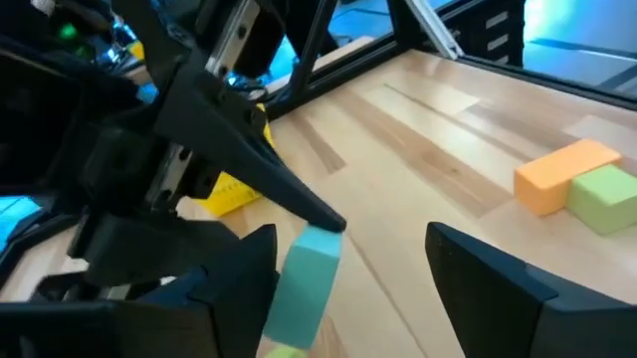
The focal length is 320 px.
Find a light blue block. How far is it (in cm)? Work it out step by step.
Pixel: (309, 272)
Edge pixels: (280, 279), (328, 294)
Span in the image = √((328 − 280)² + (294 − 279)²) = 50 px
Actual span ≈ 1.5 cm
Depth = focal length × actual span / span in the image = 320 × 1.5 / 50 = 9.6 cm
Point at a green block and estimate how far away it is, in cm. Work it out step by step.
Pixel: (602, 192)
Edge pixels: (601, 167), (601, 234)
Span in the image = 234 − 167 = 67 px
Actual span ≈ 4.5 cm
Depth = focal length × actual span / span in the image = 320 × 4.5 / 67 = 21.5 cm
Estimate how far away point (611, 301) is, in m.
0.057
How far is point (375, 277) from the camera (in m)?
0.252
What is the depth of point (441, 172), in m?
0.313
